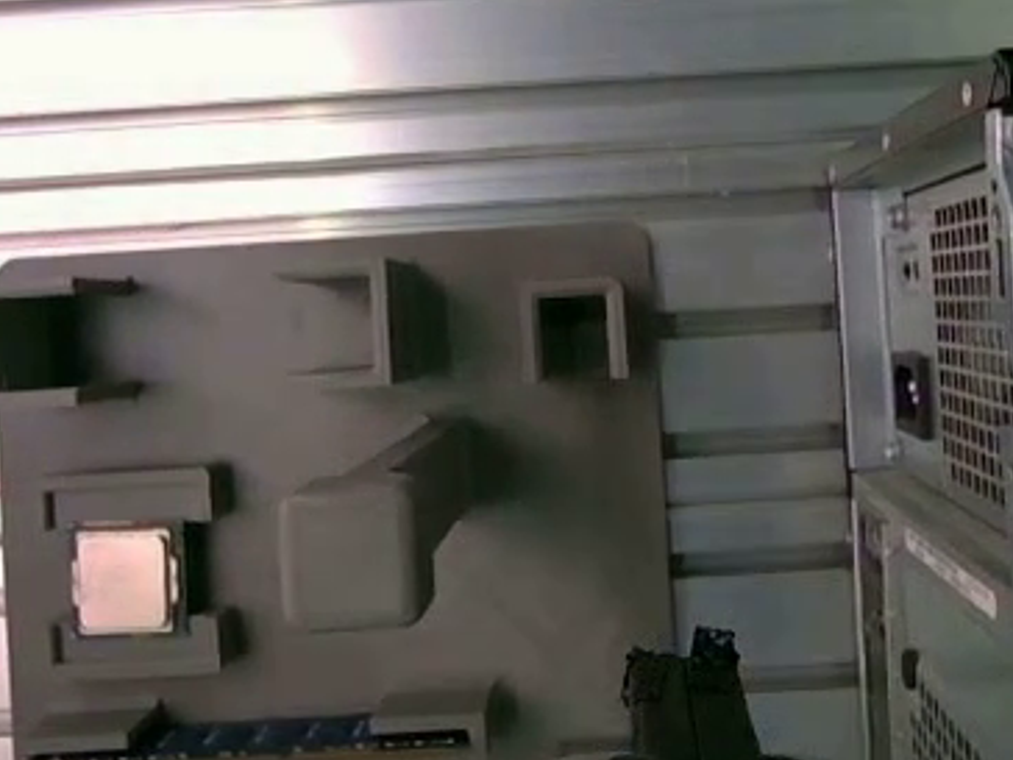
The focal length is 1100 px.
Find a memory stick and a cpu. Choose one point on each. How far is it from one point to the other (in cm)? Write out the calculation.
Memory stick: at (262, 733), depth ≈ 34.8 cm
Cpu: at (123, 577), depth ≈ 34.8 cm
Difference in the image plane ≈ 6.7 cm
Depth difference = 34.8 − 34.8 = 0.0 cm
Total distance = √(difference in the image plane² + depth difference²) = √(6.7² + 0.0²) = 6.7 cm
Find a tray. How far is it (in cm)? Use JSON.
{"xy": [513, 508], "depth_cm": 36.3}
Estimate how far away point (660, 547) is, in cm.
36.3
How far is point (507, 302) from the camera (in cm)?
36.5
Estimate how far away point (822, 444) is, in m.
0.370
